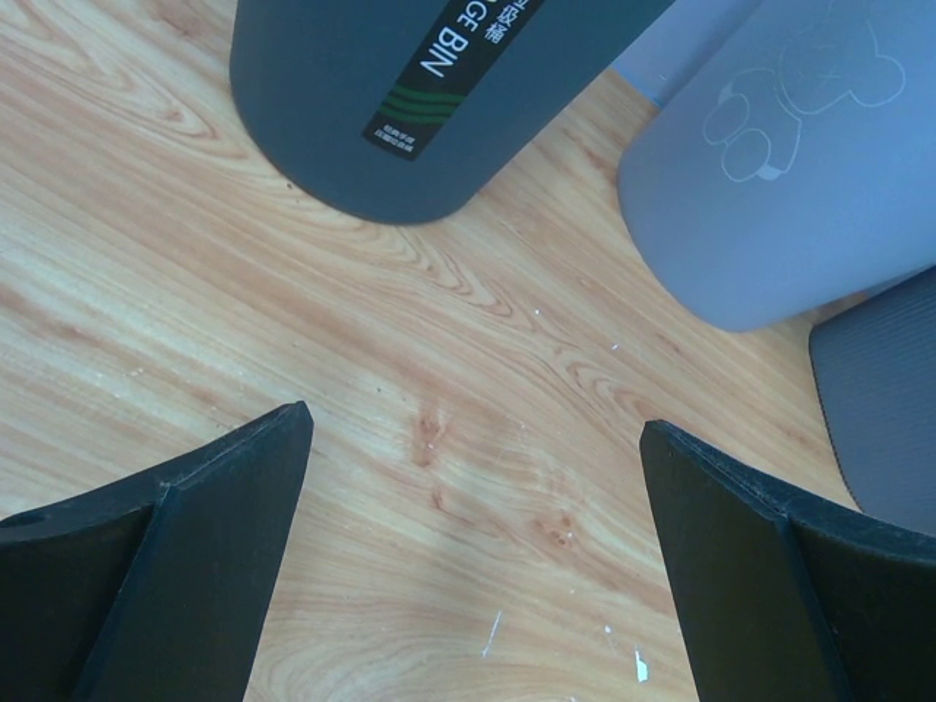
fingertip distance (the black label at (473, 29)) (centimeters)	15
